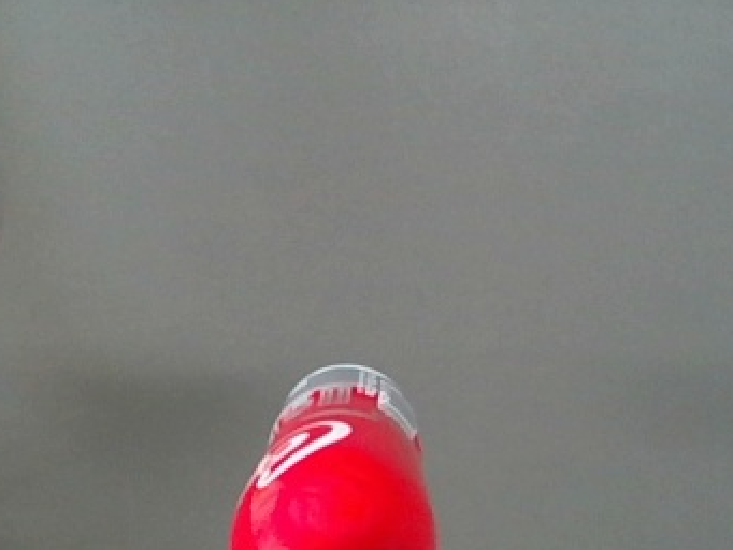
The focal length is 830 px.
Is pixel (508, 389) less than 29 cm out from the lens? no
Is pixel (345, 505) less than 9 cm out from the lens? no
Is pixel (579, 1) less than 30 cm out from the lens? no
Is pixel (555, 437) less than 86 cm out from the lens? yes
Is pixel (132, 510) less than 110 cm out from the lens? yes
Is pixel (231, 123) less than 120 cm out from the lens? yes
